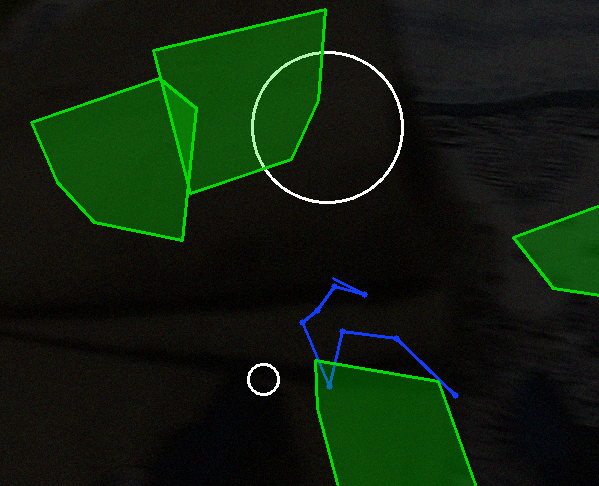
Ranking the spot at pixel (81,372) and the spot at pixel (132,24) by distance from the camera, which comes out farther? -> The spot at pixel (132,24)
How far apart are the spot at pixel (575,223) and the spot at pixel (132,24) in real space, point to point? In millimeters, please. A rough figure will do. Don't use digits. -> Two hundred twenty-two millimetres
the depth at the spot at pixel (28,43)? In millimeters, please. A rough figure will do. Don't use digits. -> Five hundred fifty-four millimetres
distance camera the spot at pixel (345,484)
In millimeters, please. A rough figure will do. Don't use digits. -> One hundred four millimetres
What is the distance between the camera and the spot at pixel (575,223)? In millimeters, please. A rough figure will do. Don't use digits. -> One hundred fifty-seven millimetres
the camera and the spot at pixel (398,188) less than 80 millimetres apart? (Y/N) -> N
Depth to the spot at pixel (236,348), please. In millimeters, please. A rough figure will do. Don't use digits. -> One hundred twenty-two millimetres
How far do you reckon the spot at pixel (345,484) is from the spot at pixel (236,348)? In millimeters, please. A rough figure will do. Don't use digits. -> Forty-two millimetres
